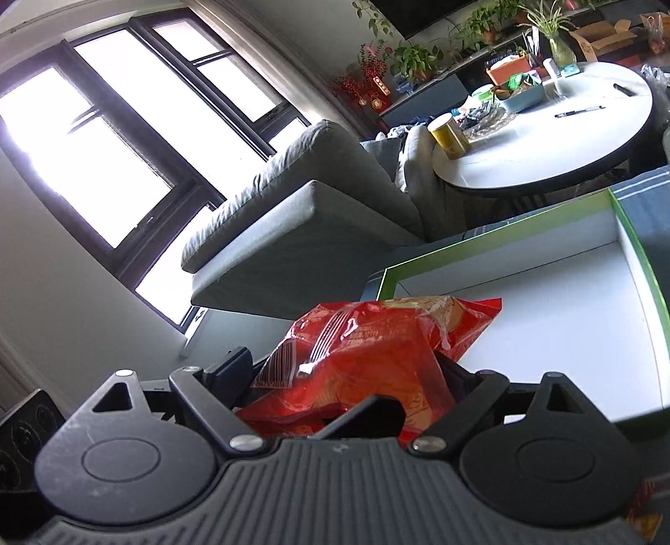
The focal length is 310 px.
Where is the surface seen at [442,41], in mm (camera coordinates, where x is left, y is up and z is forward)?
(-732, 1677, 1636)

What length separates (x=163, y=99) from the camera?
4.305ft

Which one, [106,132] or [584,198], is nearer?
[584,198]

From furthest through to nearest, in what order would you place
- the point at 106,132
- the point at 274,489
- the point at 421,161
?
the point at 106,132, the point at 421,161, the point at 274,489

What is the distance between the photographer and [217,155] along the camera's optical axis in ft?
4.958

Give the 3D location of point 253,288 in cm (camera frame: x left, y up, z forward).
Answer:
(19.9, -2.3, 71.2)

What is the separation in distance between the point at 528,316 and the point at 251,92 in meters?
2.191

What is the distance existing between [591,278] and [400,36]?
2260 millimetres

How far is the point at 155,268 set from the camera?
1.101 metres

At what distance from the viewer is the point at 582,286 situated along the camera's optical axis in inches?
8.91

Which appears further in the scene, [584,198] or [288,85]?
[288,85]

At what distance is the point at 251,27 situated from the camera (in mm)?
1658

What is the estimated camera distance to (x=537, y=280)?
0.272 meters

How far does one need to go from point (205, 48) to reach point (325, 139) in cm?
199.5

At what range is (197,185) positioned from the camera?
1.300 meters

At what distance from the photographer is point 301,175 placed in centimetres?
54.4

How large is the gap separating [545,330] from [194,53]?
2.343 m

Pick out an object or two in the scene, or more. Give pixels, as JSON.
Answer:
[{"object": "red snack bag", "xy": [369, 356]}, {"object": "big window", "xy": [104, 138]}]
